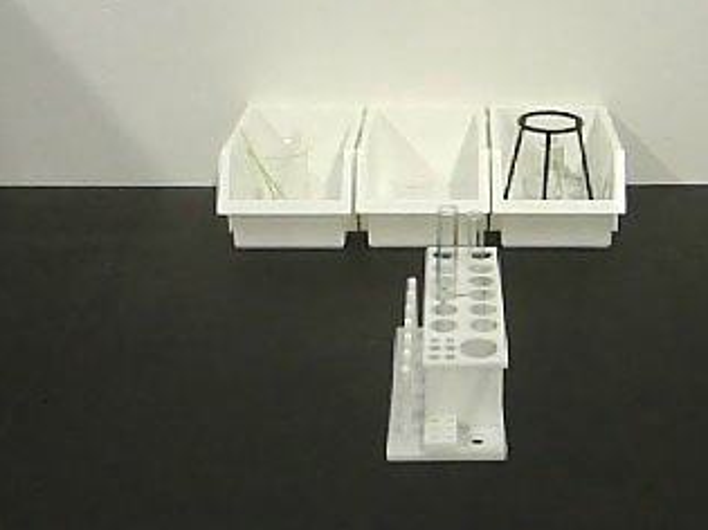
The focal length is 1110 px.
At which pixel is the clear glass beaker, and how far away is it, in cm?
(279, 138), 145.1 cm
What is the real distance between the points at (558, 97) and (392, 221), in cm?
31.3
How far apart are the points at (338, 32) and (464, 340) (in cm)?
63.8
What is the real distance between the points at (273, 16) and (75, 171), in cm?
35.2
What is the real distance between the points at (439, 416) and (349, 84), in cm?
64.0
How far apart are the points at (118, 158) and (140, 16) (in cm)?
19.5
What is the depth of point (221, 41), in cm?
141.3
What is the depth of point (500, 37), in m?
1.413
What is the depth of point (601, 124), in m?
1.440
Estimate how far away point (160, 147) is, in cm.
147.2
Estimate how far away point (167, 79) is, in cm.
143.9
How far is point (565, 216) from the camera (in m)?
1.282
